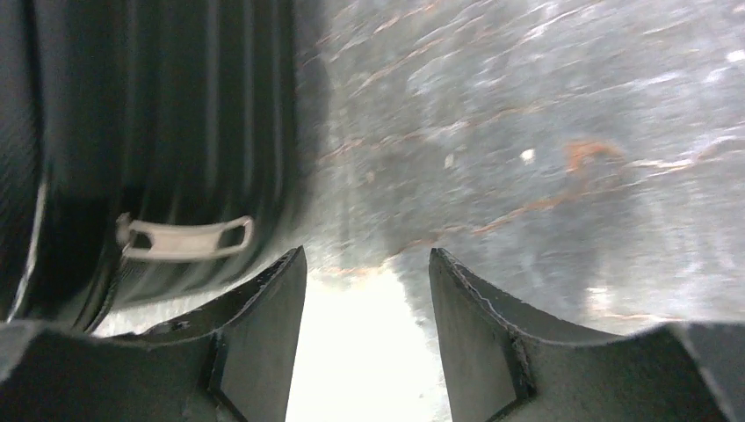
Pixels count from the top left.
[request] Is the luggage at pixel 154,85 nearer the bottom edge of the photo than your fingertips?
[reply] No.
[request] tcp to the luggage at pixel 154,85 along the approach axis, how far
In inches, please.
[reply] Estimated 1.7 inches.
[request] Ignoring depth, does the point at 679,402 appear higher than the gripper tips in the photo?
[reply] No.
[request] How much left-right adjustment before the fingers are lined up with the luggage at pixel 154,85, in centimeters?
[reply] From here, 7.8 centimeters left.
